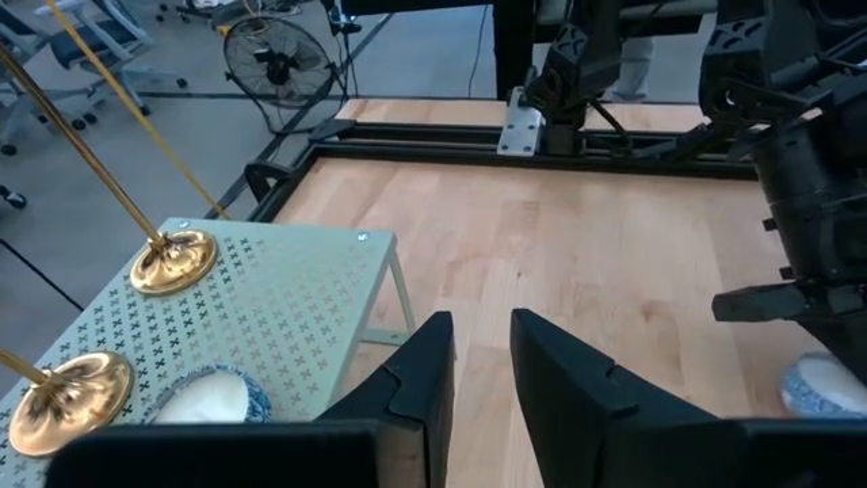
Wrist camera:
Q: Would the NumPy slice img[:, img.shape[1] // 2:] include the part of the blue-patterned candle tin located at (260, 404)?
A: no
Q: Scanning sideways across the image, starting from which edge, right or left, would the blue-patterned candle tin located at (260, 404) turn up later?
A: right
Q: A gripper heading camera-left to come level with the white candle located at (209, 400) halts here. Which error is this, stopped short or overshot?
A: stopped short
